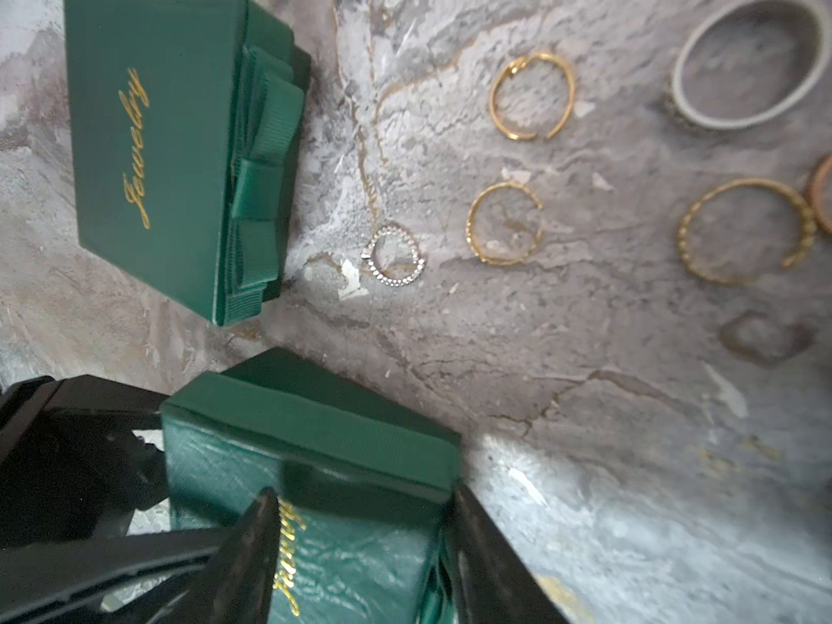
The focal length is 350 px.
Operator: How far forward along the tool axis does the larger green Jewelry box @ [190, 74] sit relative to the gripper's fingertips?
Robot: around 51 mm
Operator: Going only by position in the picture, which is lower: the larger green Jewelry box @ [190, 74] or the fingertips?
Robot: the fingertips
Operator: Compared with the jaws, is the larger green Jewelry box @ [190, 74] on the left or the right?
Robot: left
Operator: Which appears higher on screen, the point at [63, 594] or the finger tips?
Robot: the finger tips
